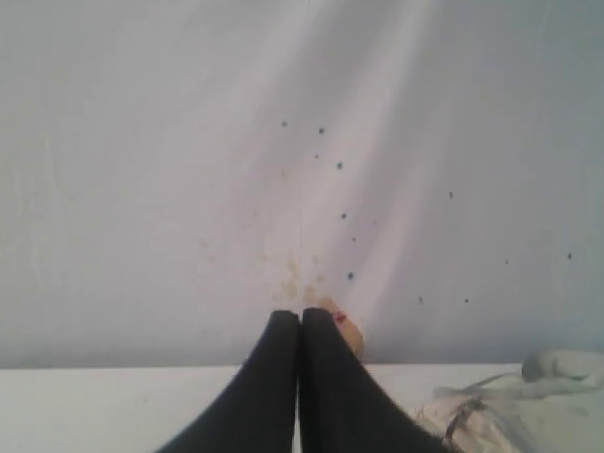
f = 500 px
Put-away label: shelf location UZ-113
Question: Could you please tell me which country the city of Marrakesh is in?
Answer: Marrakesh is in Morocco.

Question: I want to know how far the spot at pixel 327,415 is from the camera.
Answer: About 3.0 in from the camera.

Question: How far away from the viewer does the point at 537,413 sit?
Answer: Depth: 17.8 in.

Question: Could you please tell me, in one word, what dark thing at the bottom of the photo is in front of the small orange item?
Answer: Gripper

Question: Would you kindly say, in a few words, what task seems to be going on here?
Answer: Reaching towards an item

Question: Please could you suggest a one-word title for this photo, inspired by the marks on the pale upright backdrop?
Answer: Speckles

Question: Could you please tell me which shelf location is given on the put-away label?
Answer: The shelf location given is UZ-113.

